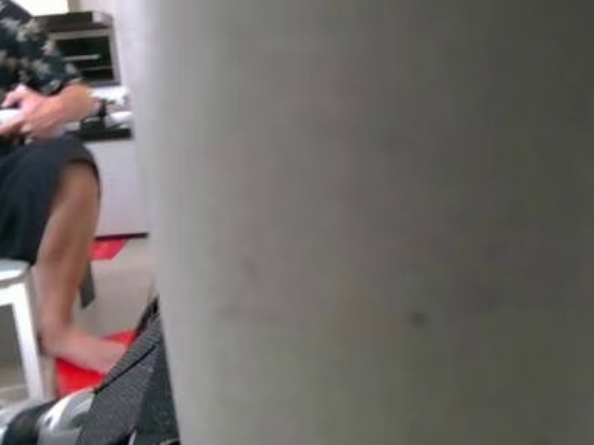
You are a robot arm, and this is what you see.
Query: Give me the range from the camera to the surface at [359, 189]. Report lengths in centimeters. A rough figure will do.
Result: Roughly 5 cm.
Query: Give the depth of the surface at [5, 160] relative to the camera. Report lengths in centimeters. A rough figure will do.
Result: Roughly 117 cm.
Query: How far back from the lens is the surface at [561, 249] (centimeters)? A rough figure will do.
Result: Roughly 4 cm.
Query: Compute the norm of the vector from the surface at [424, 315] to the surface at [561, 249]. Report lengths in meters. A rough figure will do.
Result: Roughly 0.01 m.
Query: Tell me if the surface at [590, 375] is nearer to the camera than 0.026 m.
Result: No.
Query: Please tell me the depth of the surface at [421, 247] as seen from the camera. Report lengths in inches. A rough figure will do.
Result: Roughly 2 in.
